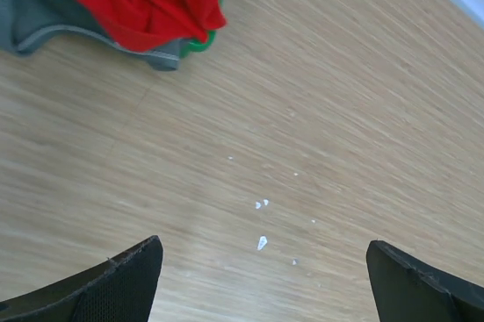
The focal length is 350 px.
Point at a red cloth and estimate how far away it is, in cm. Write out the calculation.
Position in the image: (142, 19)
Edge pixels: (97, 20), (225, 20)
Apparent span = 225 - 97 = 128 px
Actual span ≈ 10.0 cm
Depth = focal length * actual span / apparent span = 350 * 10.0 / 128 = 27.3 cm
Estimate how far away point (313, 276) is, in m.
0.405
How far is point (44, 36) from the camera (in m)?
0.268
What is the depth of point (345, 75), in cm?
44.9
